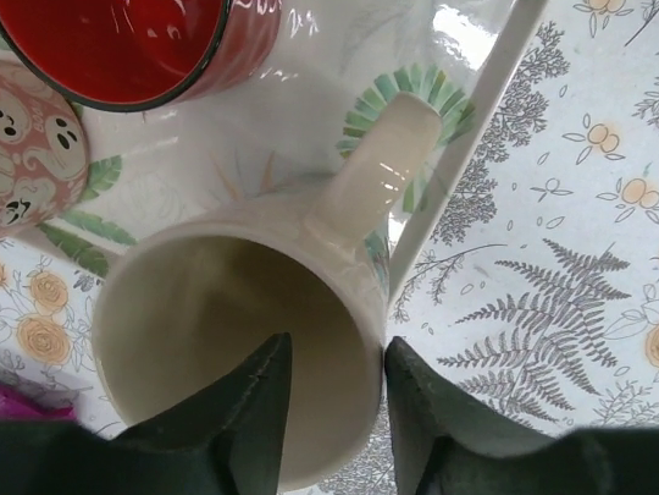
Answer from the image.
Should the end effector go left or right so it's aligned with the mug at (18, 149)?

left

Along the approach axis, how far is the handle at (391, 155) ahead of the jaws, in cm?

2.7

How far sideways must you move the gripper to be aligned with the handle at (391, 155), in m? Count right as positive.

0.015

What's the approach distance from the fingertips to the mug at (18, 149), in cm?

10.1

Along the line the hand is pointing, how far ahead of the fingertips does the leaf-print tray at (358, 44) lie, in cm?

15.4

